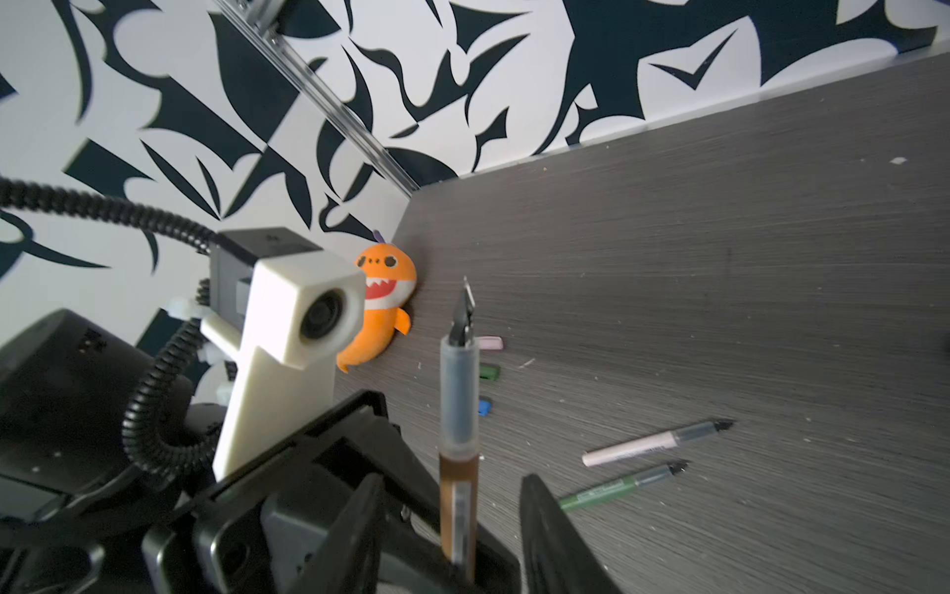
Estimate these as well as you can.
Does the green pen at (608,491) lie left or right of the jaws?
Right for the green pen at (608,491).

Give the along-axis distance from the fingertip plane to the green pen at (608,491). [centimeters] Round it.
Estimated 13cm.

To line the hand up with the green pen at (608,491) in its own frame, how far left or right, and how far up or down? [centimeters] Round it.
Move 14cm to the right and 19cm down.

